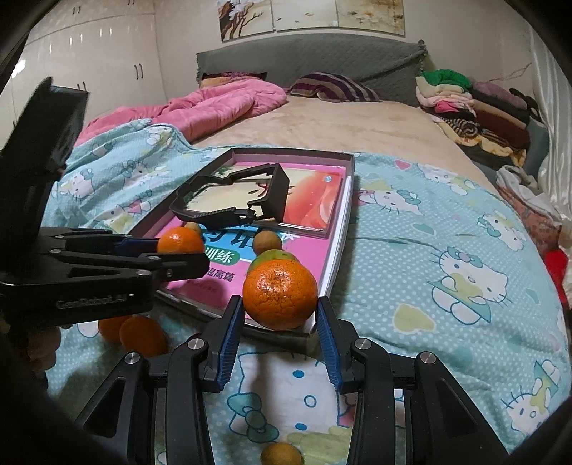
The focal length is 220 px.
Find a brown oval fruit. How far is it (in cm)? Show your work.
Location: (265, 241)
Endpoints: (252, 245), (279, 237)
Size in the image = √((279 - 252)² + (245 - 237)²) = 28 px
True size ≈ 2.6 cm
Distance from the camera = focal length · true size / size in the image = 220 · 2.6 / 28 = 20.4 cm
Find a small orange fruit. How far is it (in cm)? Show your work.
Location: (279, 291)
Endpoints: (242, 294), (316, 294)
Size in the image = 316 - 242 = 74 px
True size ≈ 3.8 cm
Distance from the camera = focal length · true size / size in the image = 220 · 3.8 / 74 = 11.3 cm
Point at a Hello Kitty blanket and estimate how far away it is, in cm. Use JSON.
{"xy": [442, 268], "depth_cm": 17.3}
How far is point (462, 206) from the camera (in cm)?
25.0
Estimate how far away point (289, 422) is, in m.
0.10
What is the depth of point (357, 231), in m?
0.23
